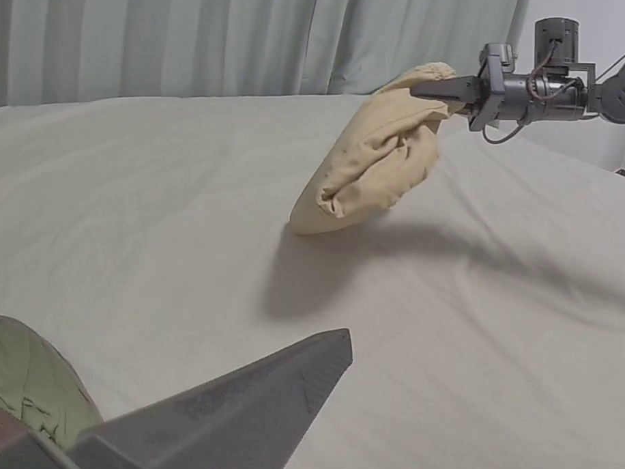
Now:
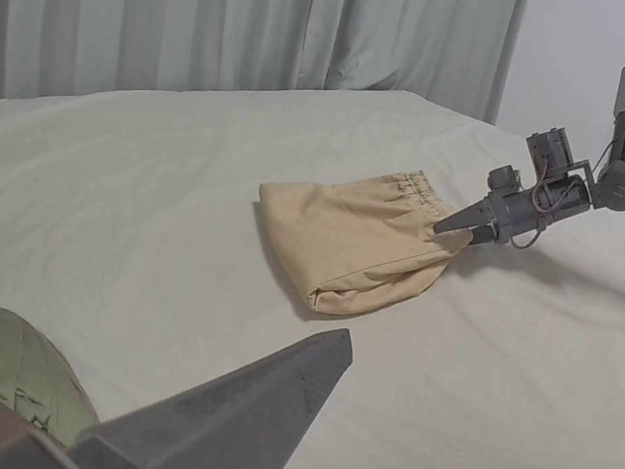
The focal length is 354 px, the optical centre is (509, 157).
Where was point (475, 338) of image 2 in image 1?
[483, 342]
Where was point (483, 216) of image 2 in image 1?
moved
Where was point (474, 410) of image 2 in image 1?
[484, 415]
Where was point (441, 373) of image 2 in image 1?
[450, 378]
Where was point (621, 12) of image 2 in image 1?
[623, 13]
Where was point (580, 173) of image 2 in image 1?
moved
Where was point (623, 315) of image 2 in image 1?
out of view
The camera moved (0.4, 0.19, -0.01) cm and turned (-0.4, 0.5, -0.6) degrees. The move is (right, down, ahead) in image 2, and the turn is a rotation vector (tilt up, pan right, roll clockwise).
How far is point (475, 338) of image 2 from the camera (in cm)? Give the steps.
Match in image 1: (483, 342)
Lens distortion: too large to triangulate
Estimated depth ≈ 35.8 cm
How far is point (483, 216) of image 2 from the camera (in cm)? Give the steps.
Match in image 1: it moved, so can't triangulate
Estimated depth ≈ 45.0 cm
